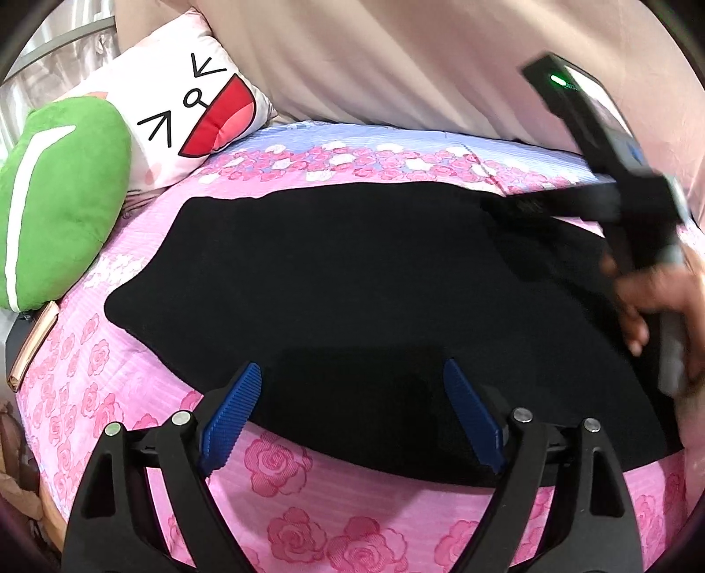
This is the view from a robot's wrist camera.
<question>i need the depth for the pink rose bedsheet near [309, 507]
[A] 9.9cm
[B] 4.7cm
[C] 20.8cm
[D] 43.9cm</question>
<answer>[A]</answer>
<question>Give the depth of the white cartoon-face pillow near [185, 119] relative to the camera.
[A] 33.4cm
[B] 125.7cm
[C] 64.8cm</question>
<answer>[A]</answer>
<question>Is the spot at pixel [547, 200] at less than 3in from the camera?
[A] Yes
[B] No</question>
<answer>[B]</answer>
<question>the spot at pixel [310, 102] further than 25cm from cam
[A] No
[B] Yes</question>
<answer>[B]</answer>
